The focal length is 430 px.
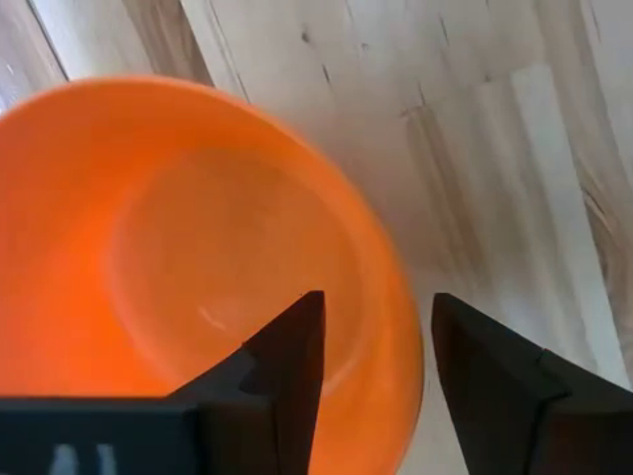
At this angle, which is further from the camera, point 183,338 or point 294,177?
point 183,338

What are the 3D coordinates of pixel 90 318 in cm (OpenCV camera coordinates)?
(-7.3, 2.6, 14.3)

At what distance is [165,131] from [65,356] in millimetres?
76

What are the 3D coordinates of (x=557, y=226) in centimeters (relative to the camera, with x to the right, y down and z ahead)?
(6.9, -0.3, 11.7)

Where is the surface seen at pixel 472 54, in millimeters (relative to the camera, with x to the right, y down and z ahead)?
(42, -49, 112)

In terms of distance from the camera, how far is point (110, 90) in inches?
3.73

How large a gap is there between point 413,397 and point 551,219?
0.213ft

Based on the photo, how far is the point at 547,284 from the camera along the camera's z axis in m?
0.12

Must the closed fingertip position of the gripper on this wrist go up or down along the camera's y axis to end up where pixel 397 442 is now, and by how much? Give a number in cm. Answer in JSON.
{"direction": "down", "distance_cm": 2.7}

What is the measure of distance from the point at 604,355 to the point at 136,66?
169mm

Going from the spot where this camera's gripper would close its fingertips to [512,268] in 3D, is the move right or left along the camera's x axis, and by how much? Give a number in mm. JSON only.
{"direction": "right", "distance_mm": 40}

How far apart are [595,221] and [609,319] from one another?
3.1 centimetres

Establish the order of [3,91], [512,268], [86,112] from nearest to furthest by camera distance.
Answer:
[86,112], [512,268], [3,91]

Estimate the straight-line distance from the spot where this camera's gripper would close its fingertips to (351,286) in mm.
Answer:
25

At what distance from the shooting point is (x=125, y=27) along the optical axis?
0.13 meters

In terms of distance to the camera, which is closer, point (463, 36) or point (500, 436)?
point (500, 436)

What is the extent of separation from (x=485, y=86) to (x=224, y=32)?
0.08 m

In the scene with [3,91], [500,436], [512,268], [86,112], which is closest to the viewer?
[500,436]

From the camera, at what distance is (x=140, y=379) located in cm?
14.8

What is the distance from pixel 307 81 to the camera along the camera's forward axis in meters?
0.12

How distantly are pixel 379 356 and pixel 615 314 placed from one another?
0.234ft

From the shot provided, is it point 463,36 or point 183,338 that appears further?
point 183,338

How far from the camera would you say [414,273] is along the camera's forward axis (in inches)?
5.14

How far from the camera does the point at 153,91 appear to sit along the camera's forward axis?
9.7 centimetres

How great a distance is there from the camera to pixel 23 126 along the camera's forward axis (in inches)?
3.84

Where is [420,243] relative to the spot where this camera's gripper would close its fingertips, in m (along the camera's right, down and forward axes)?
(0.013, -0.018, 0.020)

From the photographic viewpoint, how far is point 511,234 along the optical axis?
0.12 metres
